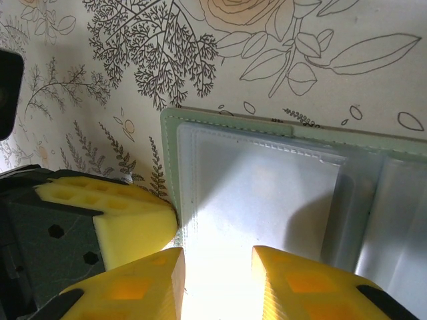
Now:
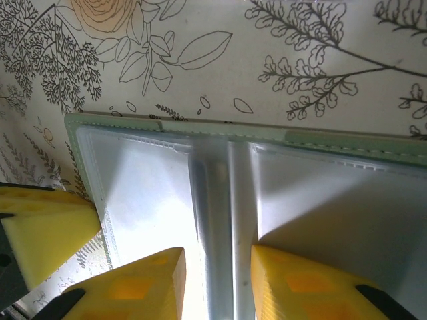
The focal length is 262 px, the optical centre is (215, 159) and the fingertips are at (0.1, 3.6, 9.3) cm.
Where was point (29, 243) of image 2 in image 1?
[116, 242]
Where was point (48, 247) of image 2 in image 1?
[131, 247]
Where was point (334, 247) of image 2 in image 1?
out of view
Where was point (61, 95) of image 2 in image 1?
[157, 87]
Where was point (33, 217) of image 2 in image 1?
[121, 216]
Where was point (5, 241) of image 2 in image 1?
[95, 239]
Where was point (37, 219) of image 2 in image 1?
[125, 219]
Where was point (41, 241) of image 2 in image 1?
[125, 240]
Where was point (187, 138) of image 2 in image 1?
[331, 147]
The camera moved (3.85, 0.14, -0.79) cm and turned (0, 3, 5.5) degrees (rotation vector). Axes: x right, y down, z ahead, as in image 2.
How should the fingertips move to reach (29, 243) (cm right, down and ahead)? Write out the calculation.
Match in image 1: (116, 242)
Lens distortion: small
With the camera's turn undone = (116, 242) rotated by (0, -3, -5.5) degrees = (109, 254)
Disparity in x = 109 - 29 = 80 px
Pixels from centre = 109 - 215 = -106 px
Depth = (focal length * move right - pixels from centre * move ahead) / disparity = (262 * 3.85 - (-106) * (-0.79)) / 80 = (1008.7 - 83.74) / 80 = 924.96 / 80 = 11.6 cm
Right of the camera: about -8.4 cm
Down from the camera: about 3.8 cm
From the fingertips = (right, down, depth) - fingertips = (-8.4, 3.8, 11.6) - (0.1, 3.6, 9.3) = (-8.5, 0.2, 2.3) cm
Would closing now pinch that exact spot? no
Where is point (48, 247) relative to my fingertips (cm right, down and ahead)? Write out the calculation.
Match in image 1: (131, 247)
Lens distortion: small
With the camera's turn undone = (131, 247) rotated by (0, -3, -5.5) degrees = (125, 257)
Disparity in x = 125 - 48 = 77 px
Pixels from centre = 125 - 215 = -90 px
Depth = (focal length * move right - pixels from centre * move ahead) / disparity = (262 * 3.85 - (-90) * (-0.79)) / 77 = (1008.7 - 71.1) / 77 = 937.6 / 77 = 12.2 cm
Right of the camera: about -7.9 cm
Down from the camera: about 4.2 cm
From the fingertips = (right, down, depth) - fingertips = (-7.9, 4.2, 12.2) - (0.1, 3.6, 9.3) = (-8.0, 0.6, 2.9) cm
Would closing now pinch that exact spot? no
